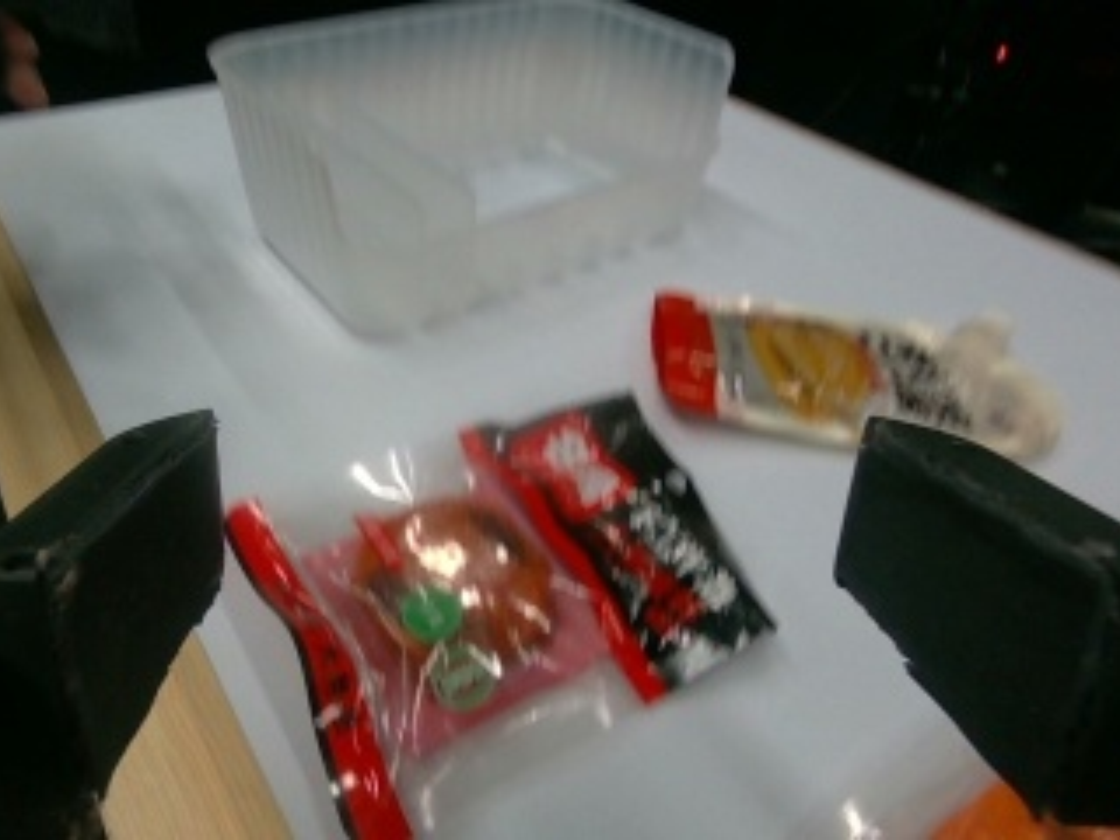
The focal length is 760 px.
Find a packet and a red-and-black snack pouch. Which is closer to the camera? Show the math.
Packet: at (771, 369), depth ≈ 31.0 cm
Red-and-black snack pouch: at (610, 498), depth ≈ 26.4 cm
Comparison: 26.4 < 31.0
Closer: red-and-black snack pouch
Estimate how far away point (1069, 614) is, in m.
0.061
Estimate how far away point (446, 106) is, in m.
0.444
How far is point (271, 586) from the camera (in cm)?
22.7
